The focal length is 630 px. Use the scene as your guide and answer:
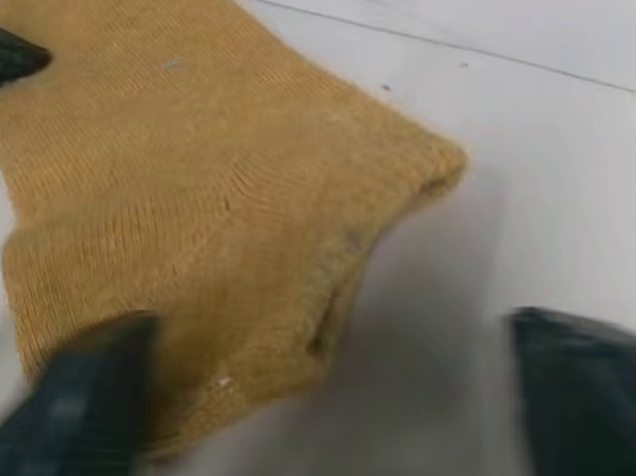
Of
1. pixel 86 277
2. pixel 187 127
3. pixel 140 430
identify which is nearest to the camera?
pixel 140 430

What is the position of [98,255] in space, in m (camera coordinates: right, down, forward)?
(-0.041, 0.003, 0.114)

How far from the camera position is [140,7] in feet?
0.53

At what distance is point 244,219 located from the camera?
115 mm

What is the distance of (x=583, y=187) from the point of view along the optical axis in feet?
0.43

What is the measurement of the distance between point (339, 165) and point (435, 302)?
31 mm

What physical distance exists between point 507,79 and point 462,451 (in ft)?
0.31

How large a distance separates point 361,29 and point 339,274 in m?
0.09

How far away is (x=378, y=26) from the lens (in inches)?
6.70

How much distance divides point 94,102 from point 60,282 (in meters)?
0.05

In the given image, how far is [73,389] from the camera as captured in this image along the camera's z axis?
0.07 metres

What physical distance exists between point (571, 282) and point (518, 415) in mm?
34

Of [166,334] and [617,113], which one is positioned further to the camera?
[617,113]

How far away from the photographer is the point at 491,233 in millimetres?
121

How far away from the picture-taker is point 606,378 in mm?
73

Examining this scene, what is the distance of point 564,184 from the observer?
131 millimetres

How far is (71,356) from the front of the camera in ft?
0.26

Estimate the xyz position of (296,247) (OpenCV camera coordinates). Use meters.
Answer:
(-0.004, 0.002, 0.109)

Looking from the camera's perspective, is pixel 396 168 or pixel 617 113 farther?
pixel 617 113

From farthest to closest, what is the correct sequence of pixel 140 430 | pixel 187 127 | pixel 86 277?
pixel 187 127
pixel 86 277
pixel 140 430

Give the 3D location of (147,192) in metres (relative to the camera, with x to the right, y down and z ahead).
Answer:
(-0.034, -0.009, 0.124)

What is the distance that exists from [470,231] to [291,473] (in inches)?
2.24
